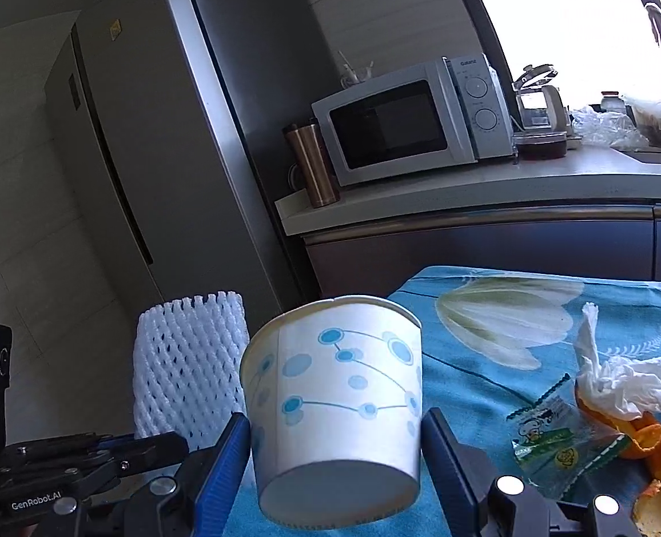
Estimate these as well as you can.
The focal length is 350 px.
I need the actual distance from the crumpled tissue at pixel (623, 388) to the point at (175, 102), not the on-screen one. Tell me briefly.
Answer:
About 34.5 inches, straight-line.
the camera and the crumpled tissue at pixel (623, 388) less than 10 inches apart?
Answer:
Yes
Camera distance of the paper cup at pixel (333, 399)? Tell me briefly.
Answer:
Depth: 3.9 inches.
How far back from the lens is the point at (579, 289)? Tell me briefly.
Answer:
Somewhere near 11.5 inches.
